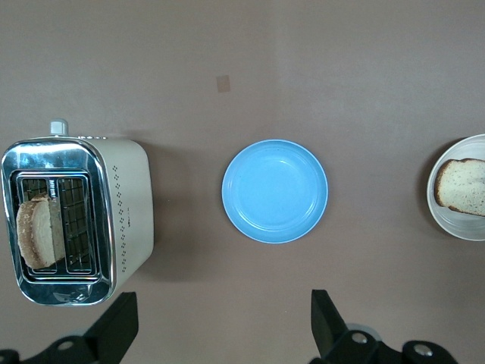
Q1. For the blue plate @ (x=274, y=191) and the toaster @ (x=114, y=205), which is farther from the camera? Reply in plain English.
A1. Between the blue plate @ (x=274, y=191) and the toaster @ (x=114, y=205), the one lying at greater depth is the blue plate.

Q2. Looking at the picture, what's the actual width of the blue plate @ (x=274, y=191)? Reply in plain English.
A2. The physical width of the blue plate @ (x=274, y=191) comes out to 201 mm.

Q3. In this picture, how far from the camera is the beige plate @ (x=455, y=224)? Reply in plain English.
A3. The camera depth at the beige plate @ (x=455, y=224) is 557 mm.

